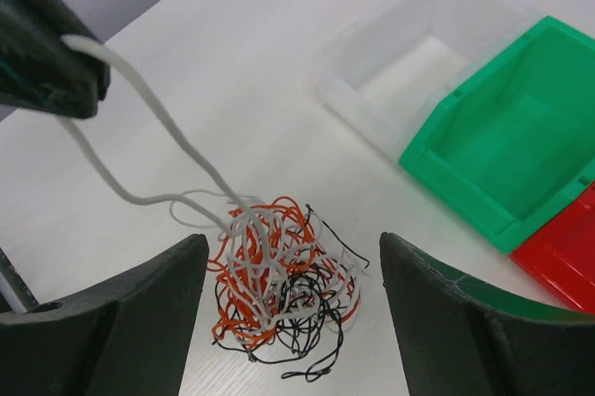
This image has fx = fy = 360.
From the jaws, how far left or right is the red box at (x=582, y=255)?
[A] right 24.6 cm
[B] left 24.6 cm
[A]
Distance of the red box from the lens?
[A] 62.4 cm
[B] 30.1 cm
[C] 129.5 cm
[B]
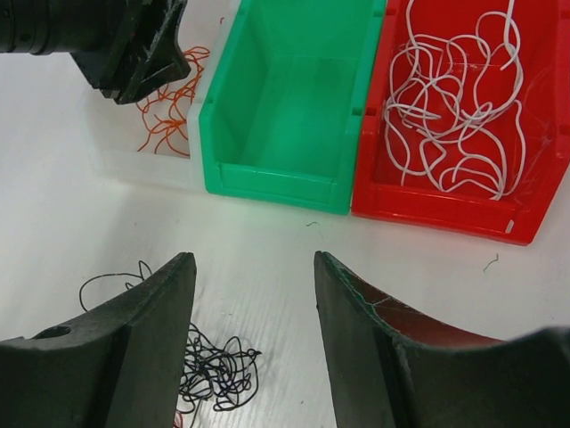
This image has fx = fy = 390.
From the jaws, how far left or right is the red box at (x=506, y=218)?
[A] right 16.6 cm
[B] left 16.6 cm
[A]
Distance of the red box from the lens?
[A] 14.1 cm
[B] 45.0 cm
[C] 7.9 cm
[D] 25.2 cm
[D]
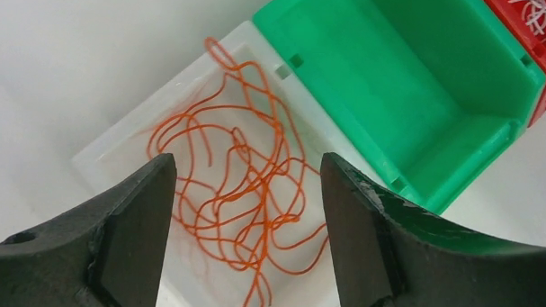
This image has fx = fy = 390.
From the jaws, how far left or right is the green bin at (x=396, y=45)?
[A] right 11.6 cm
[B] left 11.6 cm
[A]
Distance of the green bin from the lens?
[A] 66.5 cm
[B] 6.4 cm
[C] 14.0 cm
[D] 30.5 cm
[D]
